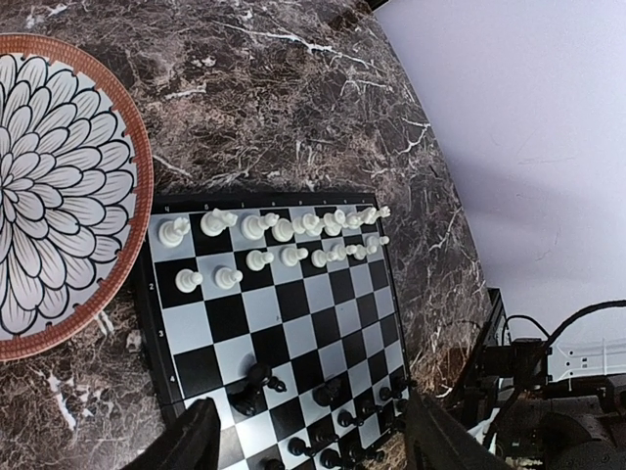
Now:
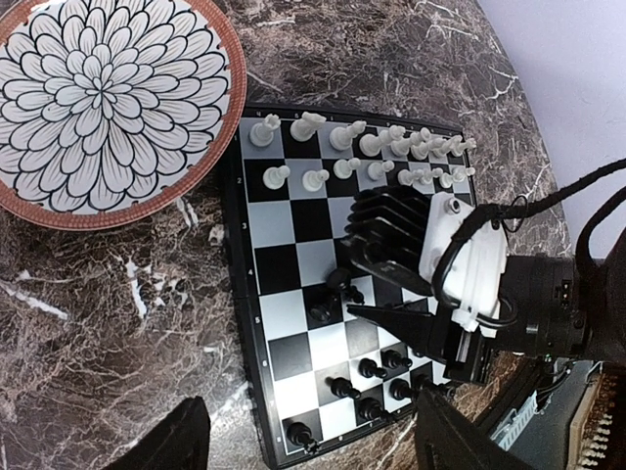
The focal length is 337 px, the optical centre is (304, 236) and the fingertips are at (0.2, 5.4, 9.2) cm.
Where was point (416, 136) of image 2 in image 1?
[329, 218]
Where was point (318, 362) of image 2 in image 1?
[248, 450]
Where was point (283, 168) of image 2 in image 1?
[194, 274]
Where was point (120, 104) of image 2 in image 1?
[22, 203]
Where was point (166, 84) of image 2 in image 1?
[69, 178]
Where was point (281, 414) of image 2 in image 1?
out of view
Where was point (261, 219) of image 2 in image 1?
[177, 324]
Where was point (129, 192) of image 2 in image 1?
[41, 310]
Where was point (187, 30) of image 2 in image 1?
[90, 112]
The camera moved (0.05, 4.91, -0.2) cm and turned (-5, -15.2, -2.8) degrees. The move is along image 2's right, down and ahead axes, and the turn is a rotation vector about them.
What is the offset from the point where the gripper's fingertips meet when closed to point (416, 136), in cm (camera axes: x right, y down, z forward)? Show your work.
Match in image 1: (329, 218)
Lens distortion: too large to triangulate
Depth by eye ≈ 27.0 cm
Right of the camera ≈ 9.6 cm
Down from the camera ≈ -8.6 cm
Offset = (right, down, depth) - fingertips = (9.6, -8.6, 27.0) - (0.2, 5.4, 9.2) = (9.4, -14.0, 17.8) cm
Between the fingers? no
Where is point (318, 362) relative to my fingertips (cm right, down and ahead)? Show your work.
Match in image 1: (248, 450)
Lens distortion: too large to triangulate
Depth by eye ≈ 24.0 cm
Right of the camera ≈ 1.0 cm
Down from the camera ≈ 9.5 cm
Offset = (right, down, depth) - fingertips = (1.0, 9.5, 24.0) - (0.2, 5.4, 9.2) = (0.8, 4.1, 14.8) cm
Between the fingers? no
